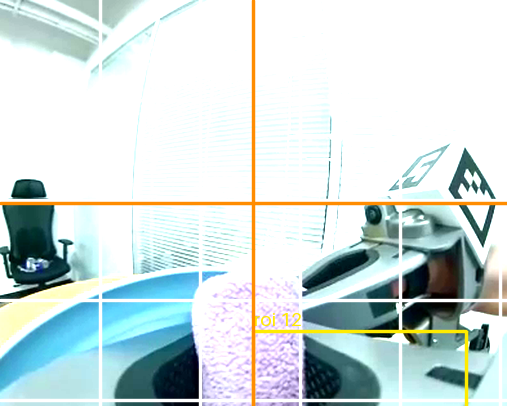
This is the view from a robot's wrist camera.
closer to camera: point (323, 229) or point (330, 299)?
point (330, 299)

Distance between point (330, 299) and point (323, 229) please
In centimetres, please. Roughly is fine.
63 cm

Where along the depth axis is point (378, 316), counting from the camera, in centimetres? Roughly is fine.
10 cm

